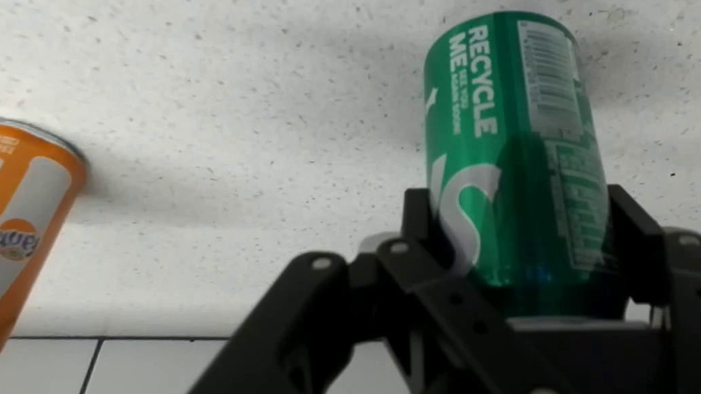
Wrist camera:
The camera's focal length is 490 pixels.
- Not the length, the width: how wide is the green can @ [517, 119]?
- about 5.3 centimeters
